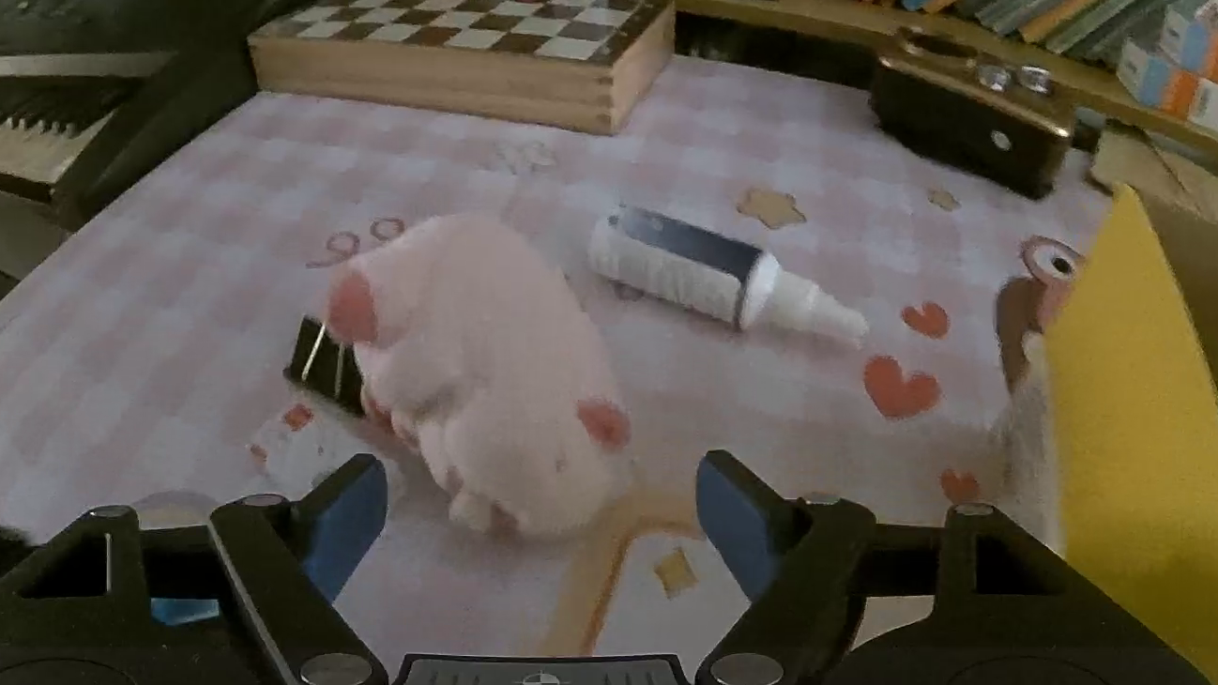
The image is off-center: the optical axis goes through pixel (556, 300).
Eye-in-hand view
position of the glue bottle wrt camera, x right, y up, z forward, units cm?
6.7, 1.0, 26.7
